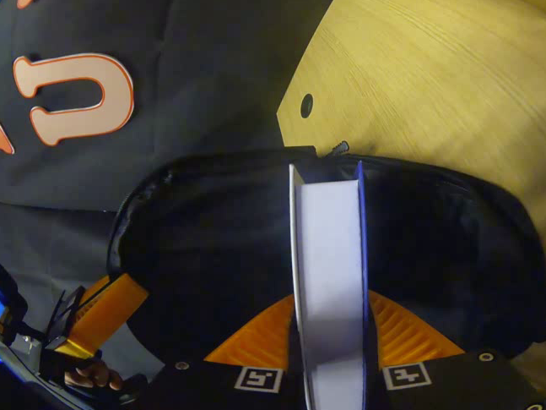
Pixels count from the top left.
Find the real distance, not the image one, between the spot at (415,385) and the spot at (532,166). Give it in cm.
23.6 centimeters
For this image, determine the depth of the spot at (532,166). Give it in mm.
156 millimeters
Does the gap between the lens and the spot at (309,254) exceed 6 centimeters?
yes
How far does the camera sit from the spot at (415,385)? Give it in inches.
2.2 inches
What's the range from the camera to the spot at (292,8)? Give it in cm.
41.6 centimeters
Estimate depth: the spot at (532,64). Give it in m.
0.125 meters
